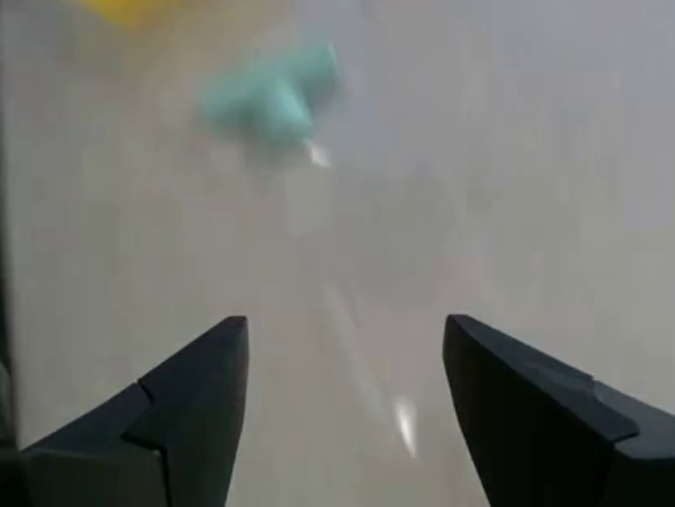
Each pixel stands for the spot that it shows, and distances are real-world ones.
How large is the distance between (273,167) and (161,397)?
257 millimetres

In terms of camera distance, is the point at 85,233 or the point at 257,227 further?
the point at 85,233

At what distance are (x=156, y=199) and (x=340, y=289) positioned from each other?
0.462 ft

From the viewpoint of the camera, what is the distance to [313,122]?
31.8cm

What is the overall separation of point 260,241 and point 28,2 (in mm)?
347

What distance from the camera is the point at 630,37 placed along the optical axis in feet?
0.925

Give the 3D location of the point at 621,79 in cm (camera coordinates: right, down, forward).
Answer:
(14.6, -9.0, 27.5)

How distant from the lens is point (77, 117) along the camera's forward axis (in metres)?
0.378

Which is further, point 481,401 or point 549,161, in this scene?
point 549,161

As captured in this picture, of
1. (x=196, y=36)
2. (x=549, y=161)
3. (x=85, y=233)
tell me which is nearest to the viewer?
(x=549, y=161)

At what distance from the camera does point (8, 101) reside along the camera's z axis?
407mm

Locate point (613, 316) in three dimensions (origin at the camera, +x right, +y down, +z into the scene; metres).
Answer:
(0.123, 0.028, 0.239)

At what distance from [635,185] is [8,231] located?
392 mm

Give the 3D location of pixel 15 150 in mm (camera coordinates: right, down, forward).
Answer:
(-247, -79, 385)

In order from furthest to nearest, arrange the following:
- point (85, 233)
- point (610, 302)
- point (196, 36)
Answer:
1. point (196, 36)
2. point (85, 233)
3. point (610, 302)

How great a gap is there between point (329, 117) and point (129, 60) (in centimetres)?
17.7

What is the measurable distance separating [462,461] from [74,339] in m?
0.235

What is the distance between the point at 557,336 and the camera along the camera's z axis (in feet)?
0.795

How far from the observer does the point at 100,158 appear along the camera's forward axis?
0.358 metres

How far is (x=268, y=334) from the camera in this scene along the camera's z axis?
28.0cm

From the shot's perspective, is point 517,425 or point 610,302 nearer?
point 517,425

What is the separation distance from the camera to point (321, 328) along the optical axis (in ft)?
0.897

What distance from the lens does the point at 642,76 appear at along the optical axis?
0.896 ft
